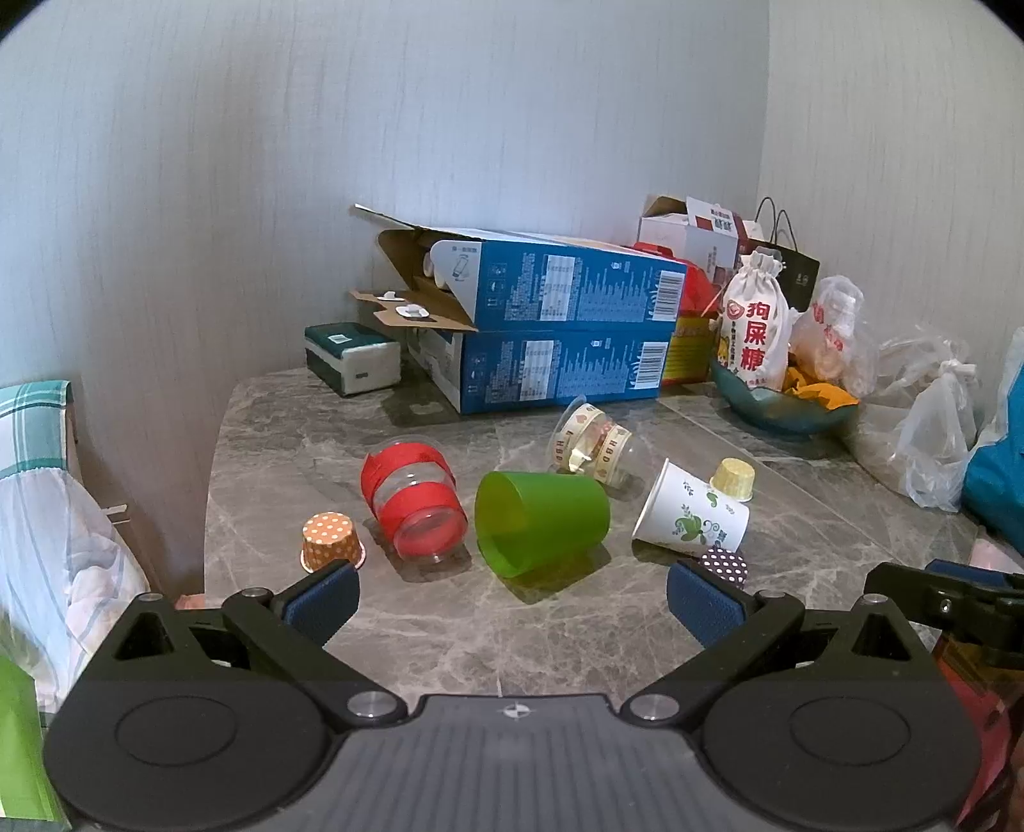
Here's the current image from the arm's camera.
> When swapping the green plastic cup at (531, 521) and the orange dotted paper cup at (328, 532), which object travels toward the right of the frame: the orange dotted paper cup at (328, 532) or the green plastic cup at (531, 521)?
The orange dotted paper cup
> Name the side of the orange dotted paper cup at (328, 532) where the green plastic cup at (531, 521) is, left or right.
Right
